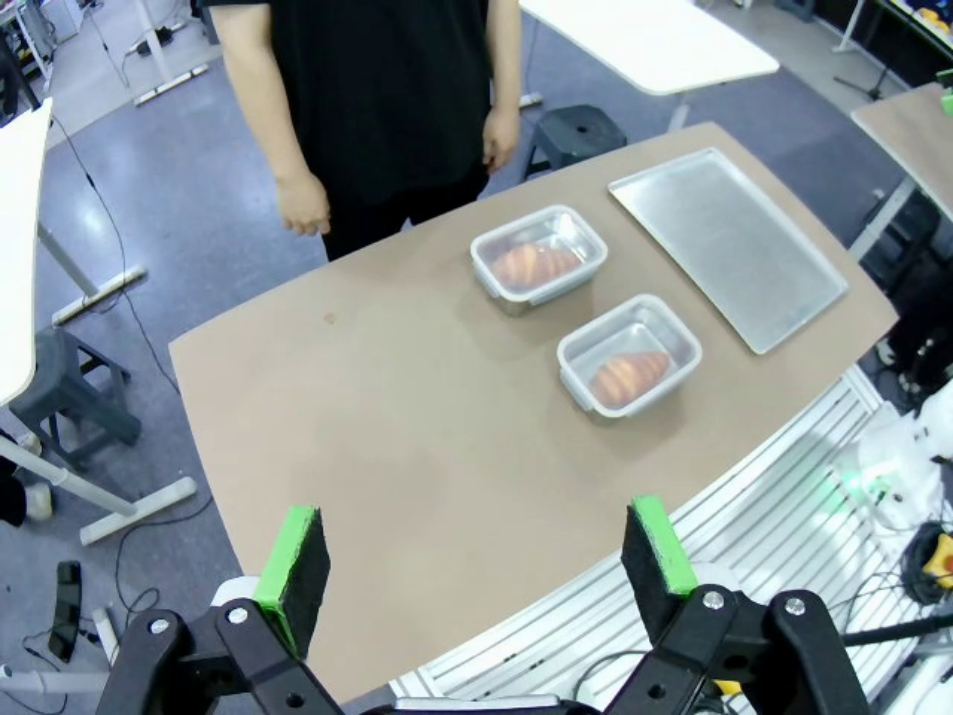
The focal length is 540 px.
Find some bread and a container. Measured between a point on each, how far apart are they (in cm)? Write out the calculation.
Bread: at (630, 373), depth ≈ 71.4 cm
Container: at (644, 323), depth ≈ 78.5 cm
Difference in the image plane ≈ 8.4 cm
Depth difference = 78.5 - 71.4 = 7.1 cm
Total distance = √(difference in the image plane² + depth difference²) = √(8.4² + 7.1²) = 11.0 cm
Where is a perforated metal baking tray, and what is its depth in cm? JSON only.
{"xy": [730, 237], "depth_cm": 89.5}
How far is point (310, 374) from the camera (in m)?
0.75
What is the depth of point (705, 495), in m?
0.81
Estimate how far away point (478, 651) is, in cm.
70.9
